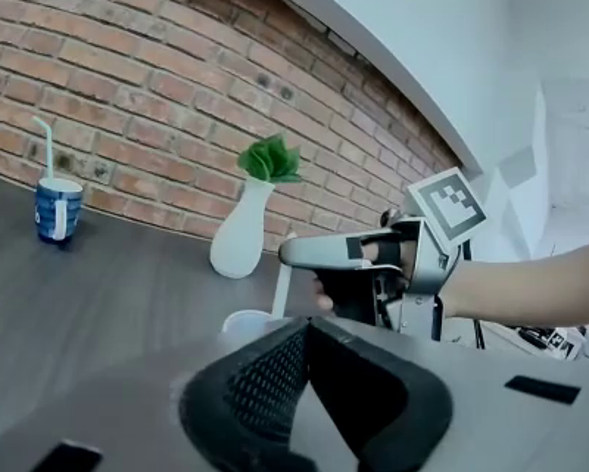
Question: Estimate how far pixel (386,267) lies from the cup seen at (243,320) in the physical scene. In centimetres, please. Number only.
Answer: 14.7

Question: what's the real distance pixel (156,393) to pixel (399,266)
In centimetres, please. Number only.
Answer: 25.8

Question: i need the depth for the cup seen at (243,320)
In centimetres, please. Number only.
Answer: 21.8

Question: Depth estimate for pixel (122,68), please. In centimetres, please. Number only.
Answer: 35.4

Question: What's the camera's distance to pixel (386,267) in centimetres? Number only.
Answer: 18.5

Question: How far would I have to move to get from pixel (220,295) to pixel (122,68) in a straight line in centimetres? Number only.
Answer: 54.1

